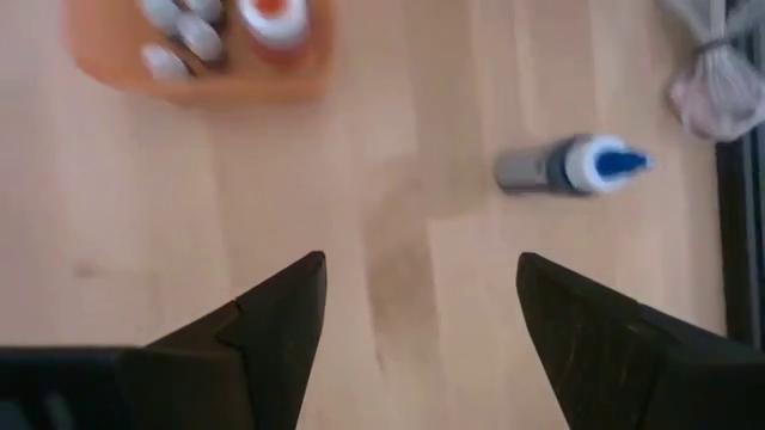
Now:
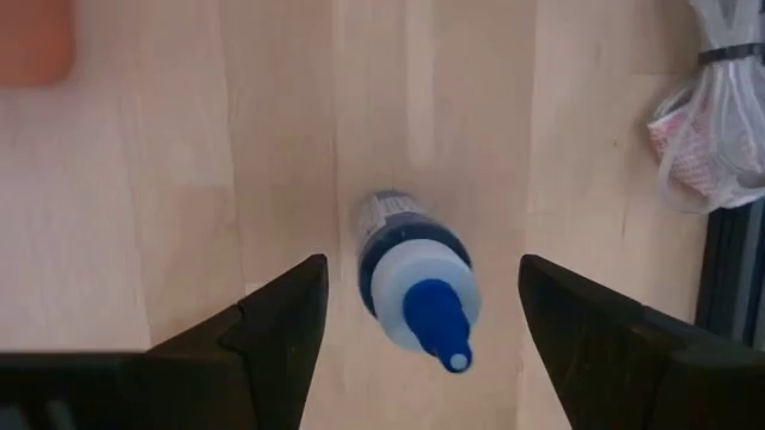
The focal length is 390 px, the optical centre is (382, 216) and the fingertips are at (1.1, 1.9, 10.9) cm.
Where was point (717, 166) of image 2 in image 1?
[717, 113]
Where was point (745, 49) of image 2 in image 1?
[721, 41]
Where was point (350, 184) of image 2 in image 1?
[492, 148]
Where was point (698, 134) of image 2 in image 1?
[702, 96]
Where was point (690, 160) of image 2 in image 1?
[699, 112]
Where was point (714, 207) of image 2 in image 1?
[719, 139]
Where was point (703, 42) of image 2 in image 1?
[695, 40]
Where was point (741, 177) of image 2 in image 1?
[735, 115]
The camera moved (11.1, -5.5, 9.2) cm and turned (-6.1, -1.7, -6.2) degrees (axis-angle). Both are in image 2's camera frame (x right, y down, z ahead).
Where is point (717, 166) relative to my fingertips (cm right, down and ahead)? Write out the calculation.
Same point in image 1: (717, 113)
Lens distortion: small
Corrected for the turn = (717, 113) rotated by (6.1, 1.7, 6.2) degrees = (760, 104)
Parallax in y = 104 − 166 = -62 px
Pixels from centre = 104 − 216 = -112 px
Depth = (focal length × move down − pixels from centre × move ahead) ÷ parallax = (390 × (-5.5) − (-112) × 9.2) ÷ (-62) = (-2145 − (-1030.4)) ÷ (-62) = -1114.6 ÷ (-62) = 18.0 cm
Right of the camera ≈ 15.7 cm
Down from the camera ≈ -2.3 cm
From the fingertips = (right, down, depth) − fingertips = (15.7, -2.3, 18.0) − (1.1, 1.9, 10.9) = (14.6, -4.2, 7.1) cm
Between the fingers? no
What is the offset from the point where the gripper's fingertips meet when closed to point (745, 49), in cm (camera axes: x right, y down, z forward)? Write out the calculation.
Same point in image 1: (721, 41)
Lens distortion: small, but the point shifts too little to triangulate reliably
Depth by eye ≈ 16.4 cm
Right of the camera ≈ 15.4 cm
Down from the camera ≈ -7.1 cm
From the fingertips = (right, down, depth) − fingertips = (15.4, -7.1, 16.4) − (1.1, 1.9, 10.9) = (14.3, -9.0, 5.5) cm
Between the fingers? no
